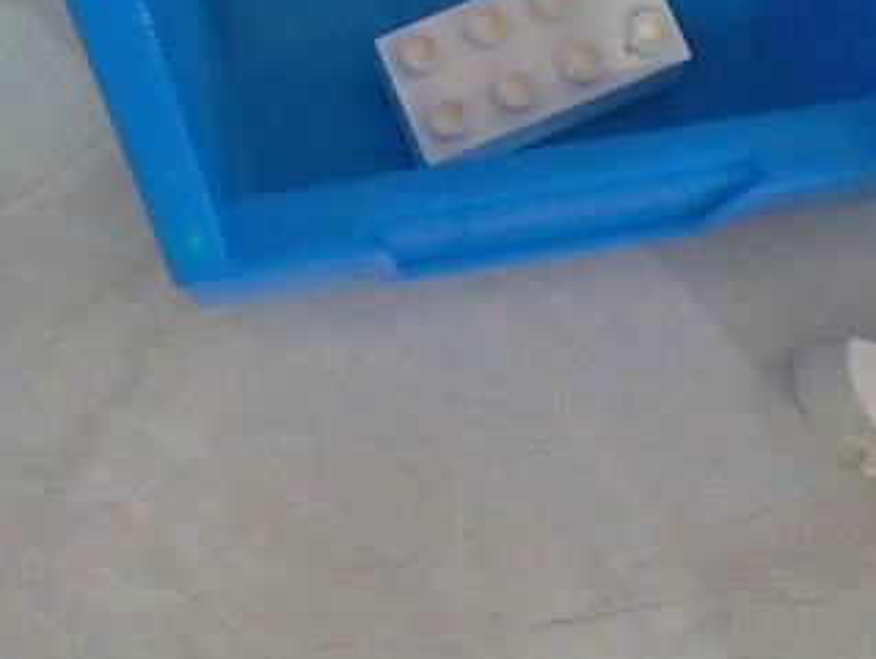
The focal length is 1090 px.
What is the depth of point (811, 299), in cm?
25.6
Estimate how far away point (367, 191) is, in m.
0.20
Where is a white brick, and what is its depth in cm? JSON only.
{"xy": [535, 45], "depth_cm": 23.9}
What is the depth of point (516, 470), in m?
0.26
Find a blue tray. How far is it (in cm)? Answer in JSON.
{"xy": [461, 221], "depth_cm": 20.5}
